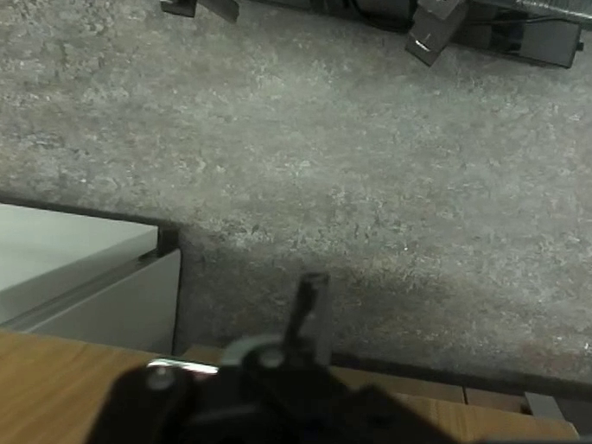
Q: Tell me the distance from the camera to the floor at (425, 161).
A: 109.6 centimetres
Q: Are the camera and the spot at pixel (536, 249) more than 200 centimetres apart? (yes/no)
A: no
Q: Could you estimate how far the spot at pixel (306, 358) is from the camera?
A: 11.9 centimetres
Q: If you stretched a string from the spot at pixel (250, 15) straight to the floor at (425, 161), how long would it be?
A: 40.1 centimetres
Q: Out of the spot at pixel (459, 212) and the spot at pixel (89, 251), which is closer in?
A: the spot at pixel (89, 251)
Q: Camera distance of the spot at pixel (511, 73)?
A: 104.6 centimetres
